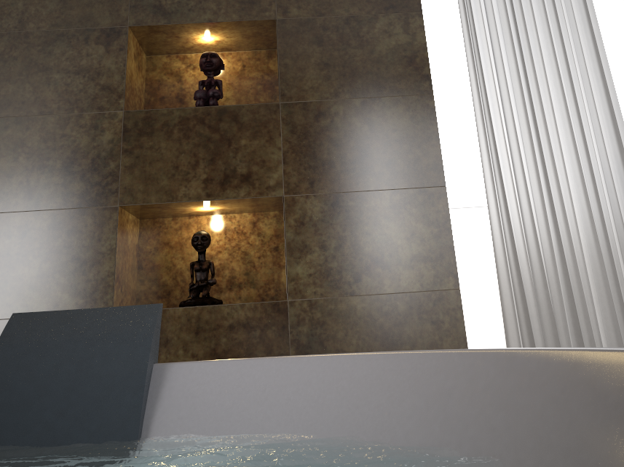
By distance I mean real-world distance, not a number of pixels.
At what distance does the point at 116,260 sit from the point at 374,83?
1126mm

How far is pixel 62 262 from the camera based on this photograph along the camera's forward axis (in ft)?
7.41

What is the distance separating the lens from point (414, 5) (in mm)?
2400

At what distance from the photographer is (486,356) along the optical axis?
98cm

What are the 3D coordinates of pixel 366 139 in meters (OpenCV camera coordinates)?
(0.20, -0.34, 2.32)

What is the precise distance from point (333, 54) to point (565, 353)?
1755 millimetres

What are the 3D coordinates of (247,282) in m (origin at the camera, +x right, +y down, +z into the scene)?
(-0.25, 0.18, 2.53)

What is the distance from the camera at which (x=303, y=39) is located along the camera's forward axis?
2.38m

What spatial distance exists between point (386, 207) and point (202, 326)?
0.74 metres

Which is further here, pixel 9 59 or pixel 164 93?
pixel 164 93

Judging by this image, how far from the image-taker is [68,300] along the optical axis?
7.35ft

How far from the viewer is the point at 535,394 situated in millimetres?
855

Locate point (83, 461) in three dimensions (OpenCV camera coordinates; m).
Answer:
(-0.34, 0.33, 1.05)

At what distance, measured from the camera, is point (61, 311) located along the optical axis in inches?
58.2

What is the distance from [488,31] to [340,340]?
50.6 inches

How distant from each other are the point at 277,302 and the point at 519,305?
0.80 m

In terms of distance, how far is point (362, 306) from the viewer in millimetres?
2235

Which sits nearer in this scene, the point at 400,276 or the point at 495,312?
the point at 400,276

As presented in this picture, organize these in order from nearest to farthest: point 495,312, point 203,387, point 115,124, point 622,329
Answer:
point 203,387 → point 622,329 → point 115,124 → point 495,312

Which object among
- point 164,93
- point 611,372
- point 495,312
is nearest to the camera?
point 611,372

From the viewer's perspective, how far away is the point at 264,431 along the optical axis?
1215mm

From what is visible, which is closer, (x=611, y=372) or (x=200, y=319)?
(x=611, y=372)

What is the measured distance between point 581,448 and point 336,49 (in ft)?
6.21
